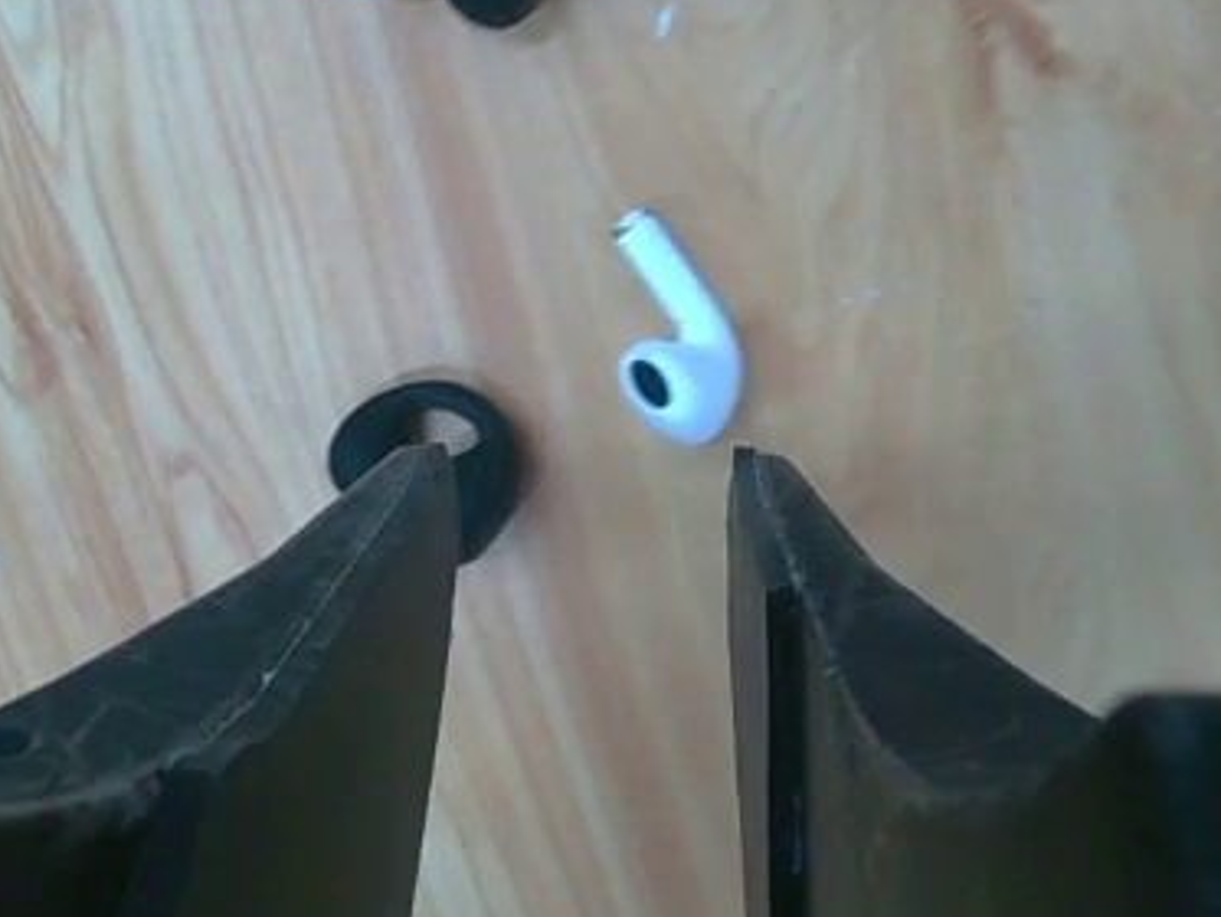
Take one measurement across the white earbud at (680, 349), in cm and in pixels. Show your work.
Real span ≈ 2.7 cm
Edges: (678, 246), (682, 439)
Span in pixels = √((682 - 678)² + (439 - 246)²) = 193 px
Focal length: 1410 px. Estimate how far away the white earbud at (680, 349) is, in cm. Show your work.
Depth = focal length × real span / span in pixels = 1410 × 2.7 / 193 = 19.7 cm
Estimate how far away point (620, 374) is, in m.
0.20
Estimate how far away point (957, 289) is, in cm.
19.1
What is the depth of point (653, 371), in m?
0.20
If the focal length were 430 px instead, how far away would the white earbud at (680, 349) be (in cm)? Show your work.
Depth = focal length × real span / span in pixels = 430 × 2.7 / 193 = 6.0 cm
